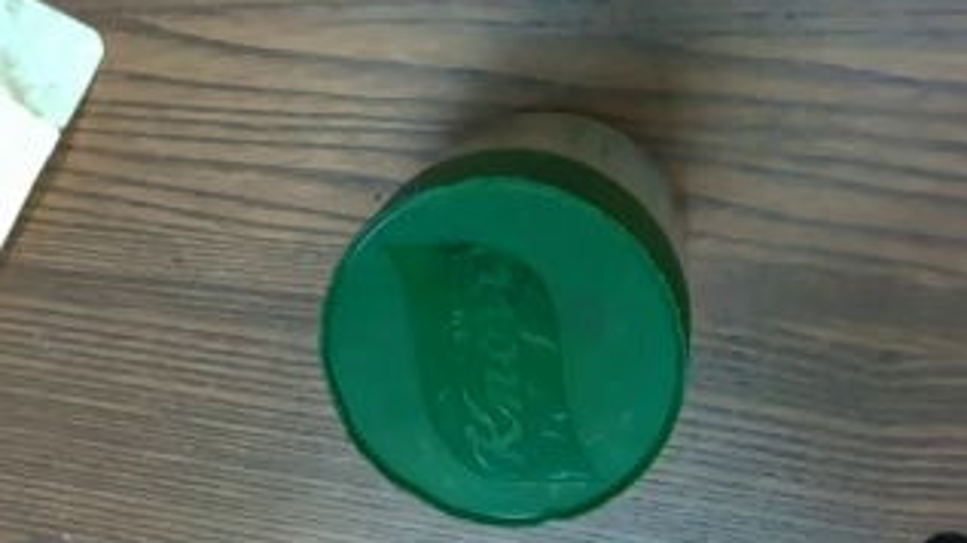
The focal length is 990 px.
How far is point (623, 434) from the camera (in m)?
0.17
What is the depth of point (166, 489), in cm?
29.6
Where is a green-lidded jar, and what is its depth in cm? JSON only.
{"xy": [510, 294], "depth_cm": 16.9}
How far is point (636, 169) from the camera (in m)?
0.21
